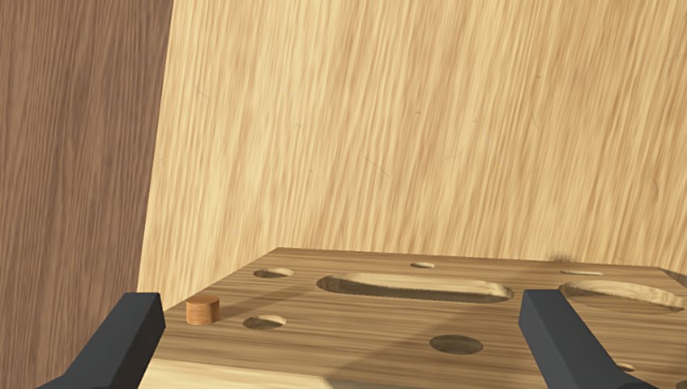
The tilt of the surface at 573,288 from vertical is 52 degrees.
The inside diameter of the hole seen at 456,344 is 1.7cm.
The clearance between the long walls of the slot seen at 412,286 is 3.6cm.
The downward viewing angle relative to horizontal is 75 degrees.
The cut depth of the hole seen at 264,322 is 0.4cm.
